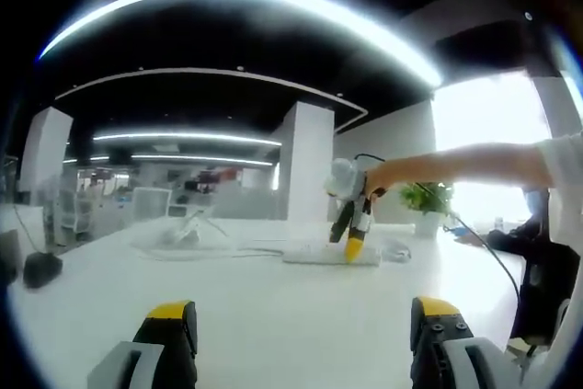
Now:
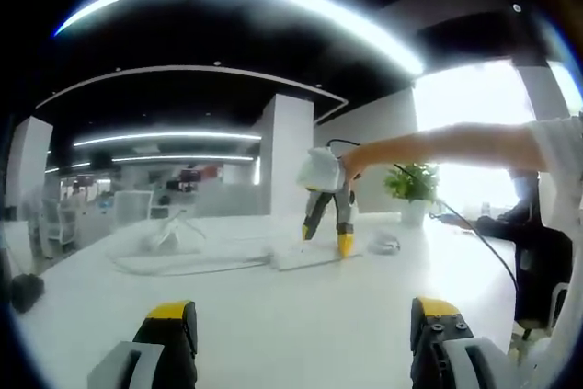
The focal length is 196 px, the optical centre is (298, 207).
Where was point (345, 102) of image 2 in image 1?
[365, 112]
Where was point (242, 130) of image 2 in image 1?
[262, 135]
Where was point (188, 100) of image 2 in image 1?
[210, 103]
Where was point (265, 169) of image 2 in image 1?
[284, 175]
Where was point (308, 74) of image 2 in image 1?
[330, 83]
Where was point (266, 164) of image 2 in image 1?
[285, 170]
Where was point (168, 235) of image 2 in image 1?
[190, 232]
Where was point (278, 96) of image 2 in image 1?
[299, 103]
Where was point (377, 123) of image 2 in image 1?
[396, 134]
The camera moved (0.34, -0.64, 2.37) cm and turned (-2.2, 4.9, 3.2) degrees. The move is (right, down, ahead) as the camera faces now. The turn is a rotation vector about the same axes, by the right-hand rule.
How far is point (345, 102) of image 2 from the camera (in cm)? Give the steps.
In image 1: (365, 112)
Lens distortion: too large to triangulate
Depth ≈ 271.8 cm
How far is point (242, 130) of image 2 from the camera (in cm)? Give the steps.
In image 1: (262, 135)
Lens distortion: too large to triangulate
Depth ≈ 394.0 cm
